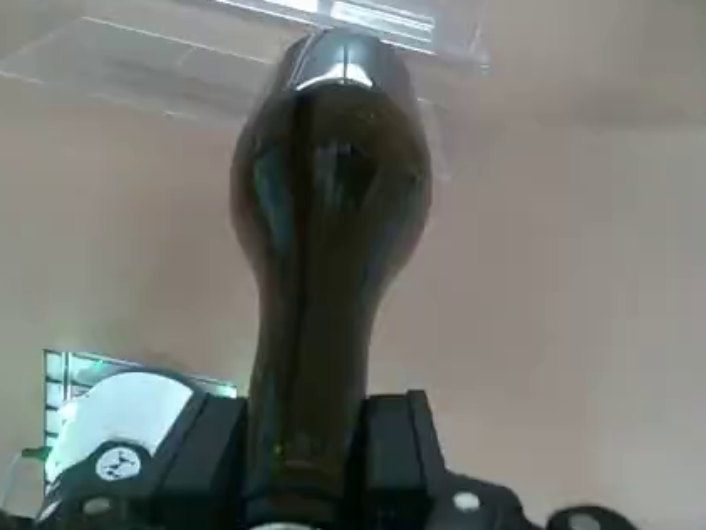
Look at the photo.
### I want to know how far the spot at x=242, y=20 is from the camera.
~49.8 cm

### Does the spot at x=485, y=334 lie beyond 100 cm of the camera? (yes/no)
No

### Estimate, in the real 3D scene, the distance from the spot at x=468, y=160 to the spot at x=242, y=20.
~22.0 cm

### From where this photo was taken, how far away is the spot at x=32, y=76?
~52.3 cm

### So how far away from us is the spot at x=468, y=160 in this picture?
~55.5 cm

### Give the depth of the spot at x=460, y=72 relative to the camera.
~51.7 cm

